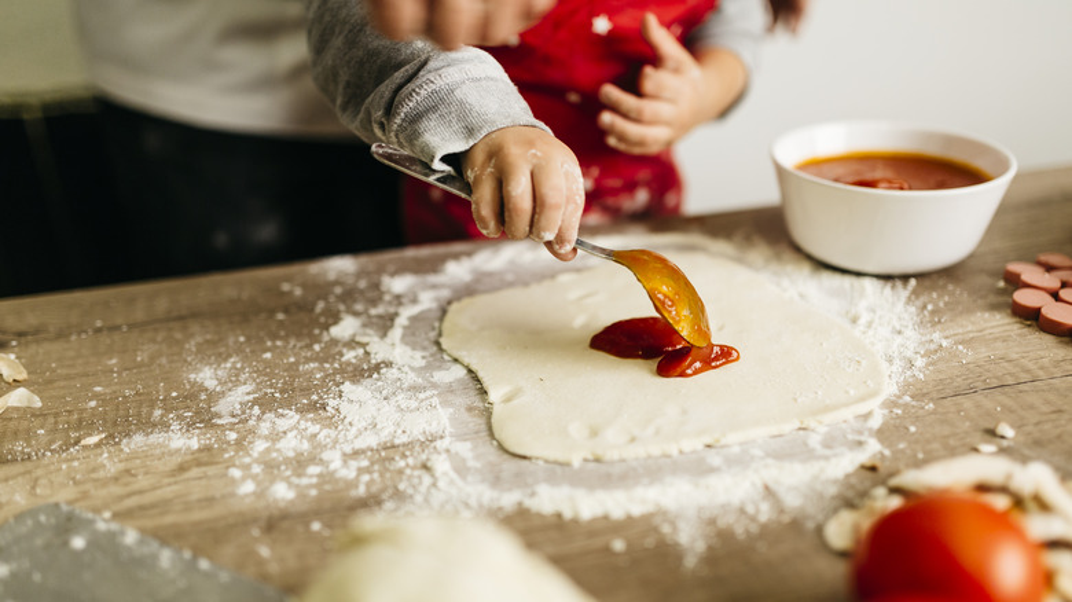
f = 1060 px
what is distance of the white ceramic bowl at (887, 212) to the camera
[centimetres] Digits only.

63.2

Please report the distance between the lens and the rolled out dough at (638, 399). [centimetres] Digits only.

54.6

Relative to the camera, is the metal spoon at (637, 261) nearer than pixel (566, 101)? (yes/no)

yes

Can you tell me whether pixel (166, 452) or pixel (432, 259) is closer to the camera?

pixel (166, 452)

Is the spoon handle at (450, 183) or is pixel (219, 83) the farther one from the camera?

pixel (219, 83)

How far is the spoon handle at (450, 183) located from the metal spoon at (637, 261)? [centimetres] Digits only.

11.2

